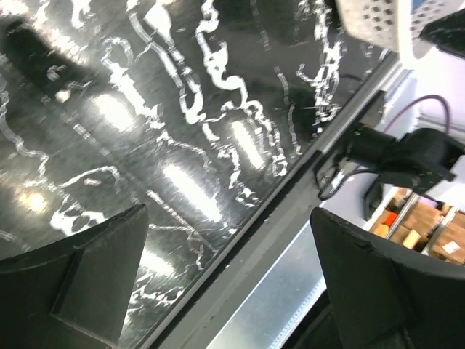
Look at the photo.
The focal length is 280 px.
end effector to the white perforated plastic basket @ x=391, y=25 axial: 0.197 m.
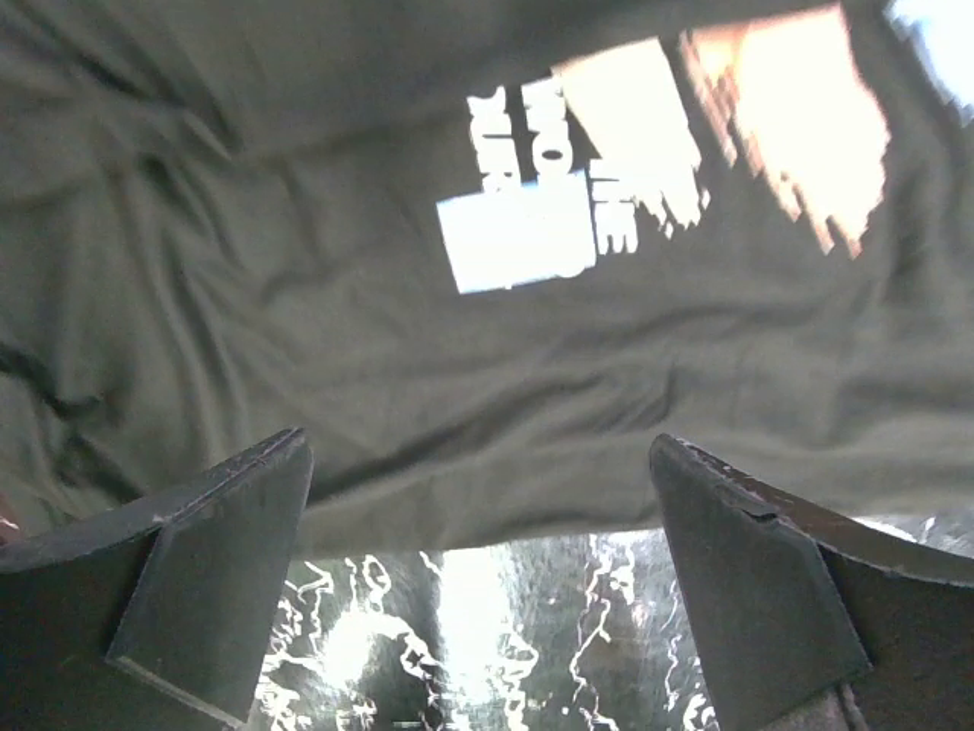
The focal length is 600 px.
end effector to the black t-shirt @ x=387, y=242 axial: 0.086 m.
